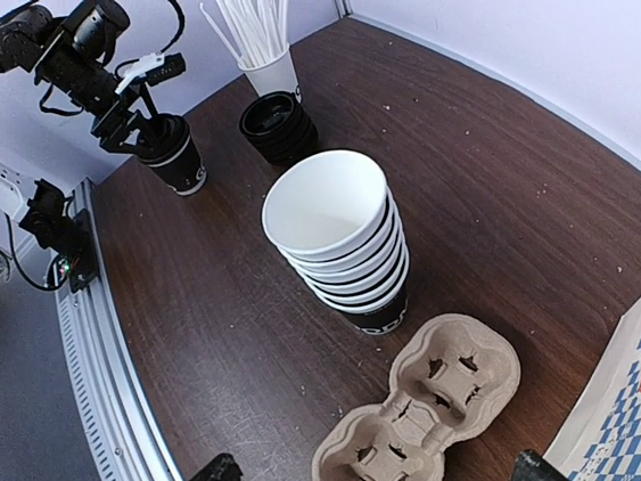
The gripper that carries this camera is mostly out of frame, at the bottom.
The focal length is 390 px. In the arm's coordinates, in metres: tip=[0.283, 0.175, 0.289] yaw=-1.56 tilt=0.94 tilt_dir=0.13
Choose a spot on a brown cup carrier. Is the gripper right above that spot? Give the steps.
Brown cup carrier: pixel (378, 470)
Where the gripper would land: (425, 472)
Error right in the picture ≈ -0.046 m
Error up in the picture ≈ 0.004 m
Picture right, in the arm's axes = (cos(yaw), sin(yaw)) = (cos(-1.56), sin(-1.56)) = (0.011, -1.000)
Picture up, in the arm's axes = (-sin(yaw), cos(yaw)) = (1.000, 0.011)
Move = error right × picture right + error up × picture up = -0.046 × (0.011, -1.000) + 0.004 × (1.000, 0.011) = (0.003, 0.046) m
New position = tip + move = (0.283, 0.175) + (0.003, 0.046) = (0.286, 0.221) m
Distance to move = √(0.003² + 0.046²) = 0.046 m
Lined up (within 0.02 m)? 0.046 ≥ 0.02, so no
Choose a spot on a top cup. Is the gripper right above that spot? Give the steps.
Top cup: pixel (325, 208)
Where the gripper would land: (425, 472)
Error right in the picture ≈ -0.052 m
Error up in the picture ≈ 0.183 m
Picture right, in the arm's axes = (cos(yaw), sin(yaw)) = (cos(-1.56), sin(-1.56)) = (0.011, -1.000)
Picture up, in the arm's axes = (-sin(yaw), cos(yaw)) = (1.000, 0.011)
Move = error right × picture right + error up × picture up = -0.052 × (0.011, -1.000) + 0.183 × (1.000, 0.011) = (0.182, 0.054) m
New position = tip + move = (0.283, 0.175) + (0.182, 0.054) = (0.465, 0.229) m
Distance to move = √(0.182² + 0.054²) = 0.190 m
Lined up (within 0.02 m)? 0.190 ≥ 0.02, so no
